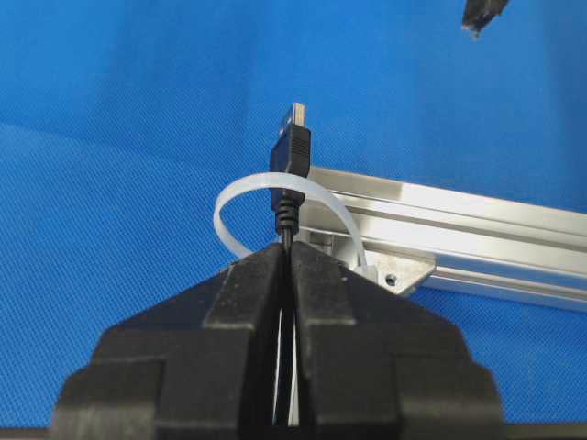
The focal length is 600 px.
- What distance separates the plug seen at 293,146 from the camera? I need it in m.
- 0.158 m
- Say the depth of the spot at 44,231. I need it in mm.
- 227 mm
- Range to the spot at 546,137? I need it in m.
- 0.295 m
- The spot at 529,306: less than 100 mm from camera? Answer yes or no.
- no
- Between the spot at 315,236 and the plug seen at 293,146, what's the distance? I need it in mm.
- 60 mm
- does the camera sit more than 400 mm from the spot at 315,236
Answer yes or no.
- no
